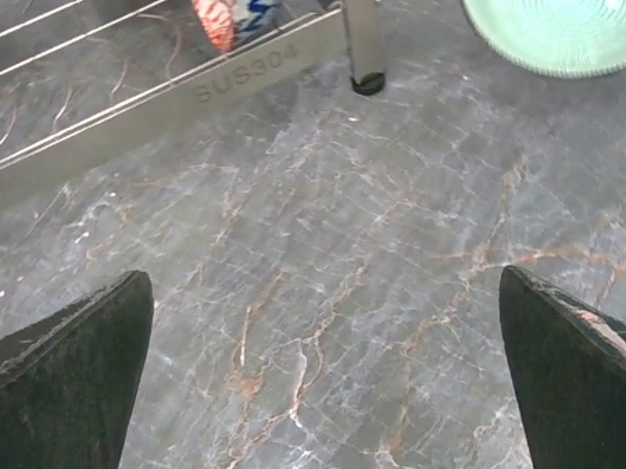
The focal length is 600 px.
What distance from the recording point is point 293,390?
314 mm

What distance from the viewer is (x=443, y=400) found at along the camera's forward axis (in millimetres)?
297

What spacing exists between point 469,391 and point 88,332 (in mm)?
229

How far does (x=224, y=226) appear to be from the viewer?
370mm

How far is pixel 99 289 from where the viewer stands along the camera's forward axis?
0.364m

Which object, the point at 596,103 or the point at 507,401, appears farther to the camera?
the point at 596,103

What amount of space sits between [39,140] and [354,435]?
0.305m

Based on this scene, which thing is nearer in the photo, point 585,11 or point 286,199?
point 585,11

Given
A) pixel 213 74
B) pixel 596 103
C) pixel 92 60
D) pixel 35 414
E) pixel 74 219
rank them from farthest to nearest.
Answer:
1. pixel 92 60
2. pixel 74 219
3. pixel 596 103
4. pixel 213 74
5. pixel 35 414

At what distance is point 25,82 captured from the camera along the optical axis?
46.7 cm

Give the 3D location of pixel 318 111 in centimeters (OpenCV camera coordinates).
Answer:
(0.4, -8.2, 40.0)

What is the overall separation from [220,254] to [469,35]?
0.228 metres

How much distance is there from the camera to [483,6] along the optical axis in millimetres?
292

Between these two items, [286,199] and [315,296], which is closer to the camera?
[315,296]

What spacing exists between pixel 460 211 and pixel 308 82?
145mm

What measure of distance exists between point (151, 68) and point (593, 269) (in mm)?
333

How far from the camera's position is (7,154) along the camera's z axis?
1.417 feet

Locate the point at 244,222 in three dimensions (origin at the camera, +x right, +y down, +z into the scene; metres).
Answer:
(-0.041, -0.007, 0.369)

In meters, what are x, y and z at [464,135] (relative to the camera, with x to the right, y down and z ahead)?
(0.095, -0.062, 0.369)

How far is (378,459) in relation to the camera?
0.290 metres

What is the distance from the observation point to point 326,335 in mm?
324

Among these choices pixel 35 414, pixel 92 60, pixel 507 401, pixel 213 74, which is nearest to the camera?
pixel 35 414

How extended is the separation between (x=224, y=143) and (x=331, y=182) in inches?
3.22
